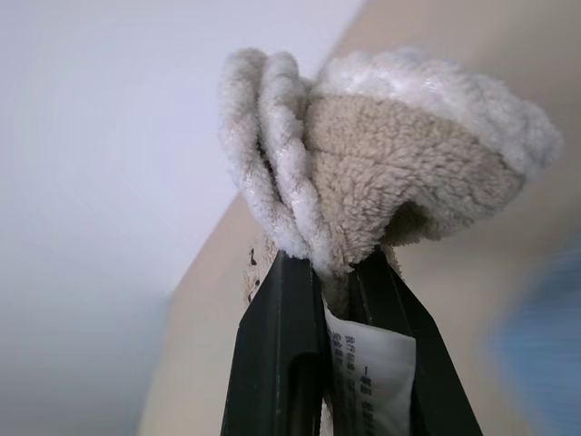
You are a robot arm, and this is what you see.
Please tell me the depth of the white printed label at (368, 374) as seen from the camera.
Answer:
Approximately 5.9 centimetres.
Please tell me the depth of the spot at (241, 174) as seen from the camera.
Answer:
Approximately 7.1 centimetres.
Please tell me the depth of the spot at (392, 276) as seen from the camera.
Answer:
Approximately 6.5 centimetres.
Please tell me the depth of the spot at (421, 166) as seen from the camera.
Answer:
Approximately 6.3 centimetres.
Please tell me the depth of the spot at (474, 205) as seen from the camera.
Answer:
Approximately 6.6 centimetres.
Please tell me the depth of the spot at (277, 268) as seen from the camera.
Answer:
Approximately 6.6 centimetres.
